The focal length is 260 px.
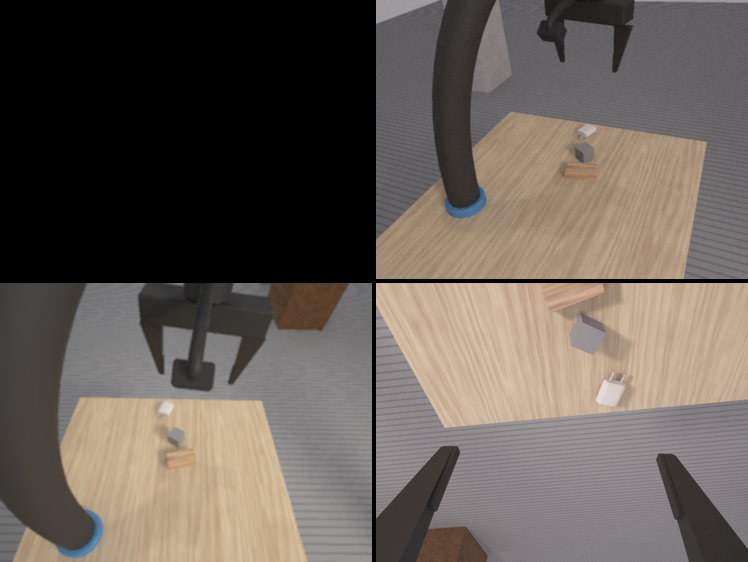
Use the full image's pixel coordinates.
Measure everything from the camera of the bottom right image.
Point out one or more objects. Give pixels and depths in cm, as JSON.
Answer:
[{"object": "block", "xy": [568, 293], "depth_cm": 32.1}, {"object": "plug", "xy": [611, 391], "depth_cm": 42.3}]

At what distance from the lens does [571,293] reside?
12.64 inches

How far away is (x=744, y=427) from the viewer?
1.484 metres

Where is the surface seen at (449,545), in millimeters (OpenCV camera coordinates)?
(-907, 994, 2081)

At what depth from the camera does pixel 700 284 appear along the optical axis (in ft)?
1.102

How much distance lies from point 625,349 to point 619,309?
0.206 ft

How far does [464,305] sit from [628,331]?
0.757 feet

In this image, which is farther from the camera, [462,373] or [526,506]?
[526,506]

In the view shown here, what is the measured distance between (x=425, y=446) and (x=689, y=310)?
1565 mm

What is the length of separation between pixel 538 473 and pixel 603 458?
0.443 m

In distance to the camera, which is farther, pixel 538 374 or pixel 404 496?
pixel 538 374

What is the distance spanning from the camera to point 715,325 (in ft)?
1.220

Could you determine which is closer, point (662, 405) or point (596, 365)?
point (596, 365)

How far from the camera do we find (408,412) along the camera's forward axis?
1363 millimetres

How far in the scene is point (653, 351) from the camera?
0.397 metres

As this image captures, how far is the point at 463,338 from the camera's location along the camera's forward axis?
0.378m

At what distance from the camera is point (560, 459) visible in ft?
5.393

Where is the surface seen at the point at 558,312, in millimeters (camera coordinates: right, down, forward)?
(-5, -151, 356)
